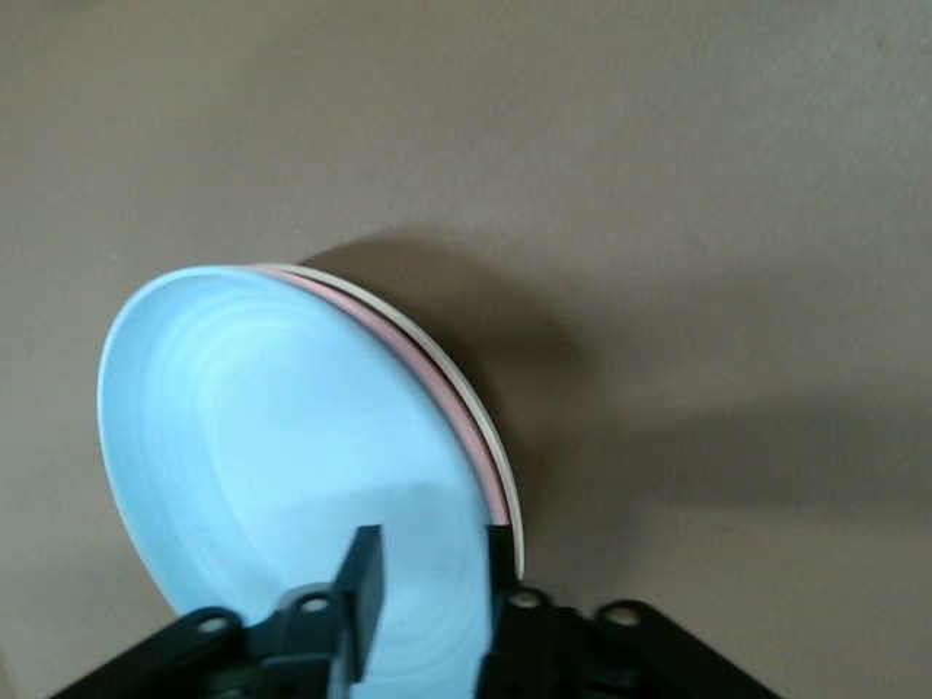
end effector tip to the pink plate near (439, 385) distance = 5.0 centimeters
pre-approach end effector alignment for the blue plate near (278, 453) = 6.5 centimeters left, 1.1 centimeters up
approach-axis distance from fingertips to the blue plate near (278, 453) = 6.5 centimeters
